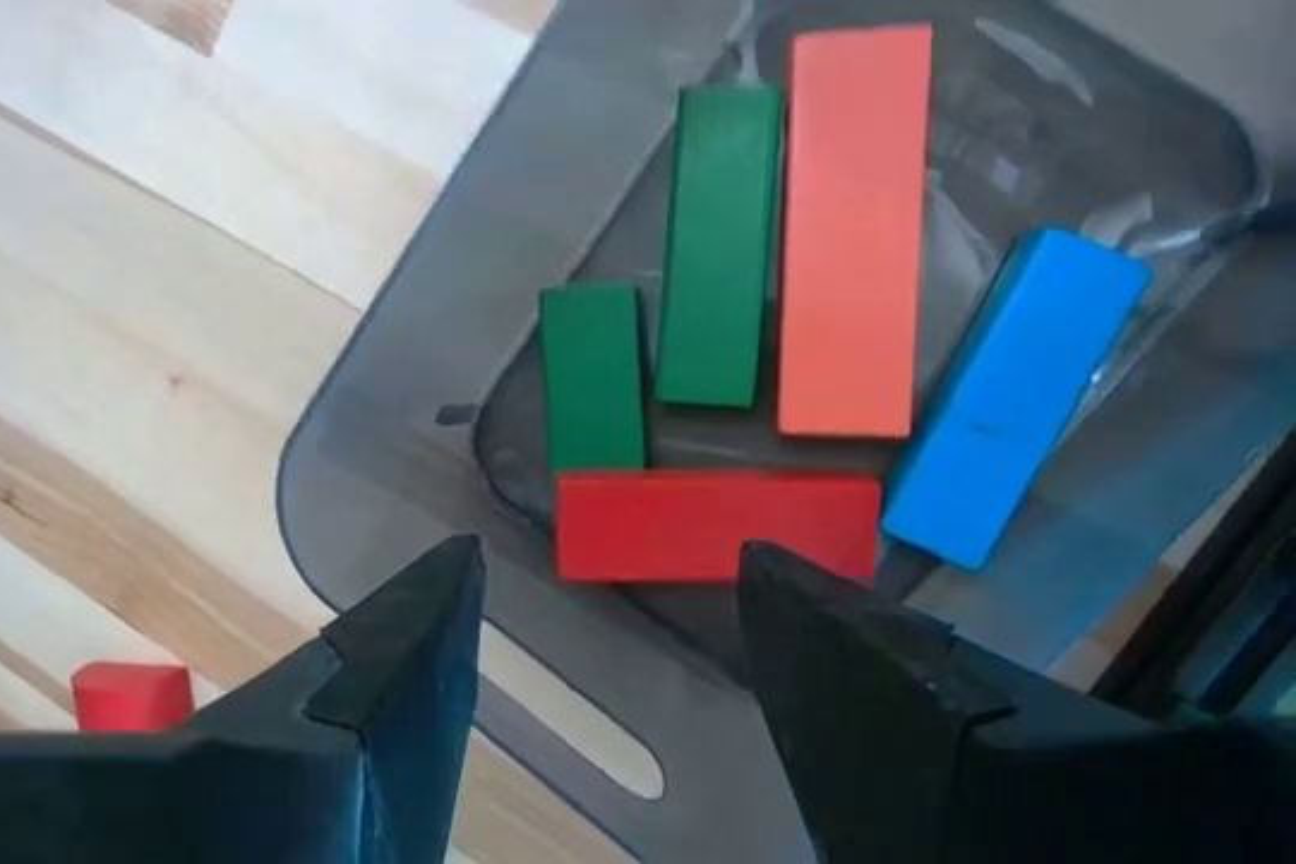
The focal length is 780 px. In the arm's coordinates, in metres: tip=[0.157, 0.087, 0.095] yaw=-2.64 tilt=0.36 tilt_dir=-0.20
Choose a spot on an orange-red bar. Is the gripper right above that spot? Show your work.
Orange-red bar: at (860, 70)
Going straight down, the gripper lands at: (674, 478)
Offset right in the image ≈ 0.037 m
Offset up in the image ≈ 0.090 m
Image right, in the arm's axes = (cos(yaw), sin(yaw)) = (cos(-2.64), sin(-2.64)) = (-0.877, -0.481)
Image up, in the arm's axes = (-sin(yaw), cos(yaw)) = (0.481, -0.877)
Move = offset right * image right + offset up * image up = 0.037 * (-0.877, -0.481) + 0.090 * (0.481, -0.877) = (0.011, -0.097) m
Goal = tip + move = (0.157, 0.087) + (0.011, -0.097) = (0.168, -0.010) m
Length of the move = sqrt(0.011^2 + (-0.097)^2) = 0.098 m
Lined up (within 0.02 m)? 0.098 >= 0.02, so no
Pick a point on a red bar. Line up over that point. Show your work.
Red bar: at (654, 526)
Going straight down, the gripper lands at: (674, 478)
Offset right in the image ≈ -0.004 m
Offset up in the image ≈ -0.011 m
Image right, in the arm's axes = (cos(yaw), sin(yaw)) = (cos(-2.64), sin(-2.64)) = (-0.877, -0.481)
Image up, in the arm's axes = (-sin(yaw), cos(yaw)) = (0.481, -0.877)
Move = offset right * image right + offset up * image up = -0.004 * (-0.877, -0.481) + (-0.011) * (0.481, -0.877) = (-0.002, 0.012) m
Goal = tip + move = (0.157, 0.087) + (-0.002, 0.012) = (0.155, 0.099) m
Length of the move = sqrt((-0.002)^2 + 0.012^2) = 0.012 m
Lined up before moving (within 0.02 m)? 0.012 < 0.02, so yes
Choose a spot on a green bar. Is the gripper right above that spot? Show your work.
Green bar: at (723, 205)
Going straight down, the gripper lands at: (674, 478)
Offset right in the image ≈ 0.008 m
Offset up in the image ≈ 0.063 m
Image right, in the arm's axes = (cos(yaw), sin(yaw)) = (cos(-2.64), sin(-2.64)) = (-0.877, -0.481)
Image up, in the arm's axes = (-sin(yaw), cos(yaw)) = (0.481, -0.877)
Move = offset right * image right + offset up * image up = 0.008 * (-0.877, -0.481) + 0.063 * (0.481, -0.877) = (0.023, -0.059) m
Goal = tip + move = (0.157, 0.087) + (0.023, -0.059) = (0.180, 0.028) m
Length of the move = sqrt(0.023^2 + (-0.059)^2) = 0.063 m
Lined up (within 0.02 m)? 0.063 >= 0.02, so no
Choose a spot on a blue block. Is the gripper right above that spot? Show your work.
Blue block: at (1069, 286)
Going straight down, the gripper lands at: (674, 478)
Offset right in the image ≈ 0.082 m
Offset up in the image ≈ 0.043 m
Image right, in the arm's axes = (cos(yaw), sin(yaw)) = (cos(-2.64), sin(-2.64)) = (-0.877, -0.481)
Image up, in the arm's axes = (-sin(yaw), cos(yaw)) = (0.481, -0.877)
Move = offset right * image right + offset up * image up = 0.082 * (-0.877, -0.481) + 0.043 * (0.481, -0.877) = (-0.051, -0.077) m
Goal = tip + move = (0.157, 0.087) + (-0.051, -0.077) = (0.106, 0.010) m
Length of the move = sqrt((-0.051)^2 + (-0.077)^2) = 0.092 m
Lined up (within 0.02 m)? 0.092 >= 0.02, so no
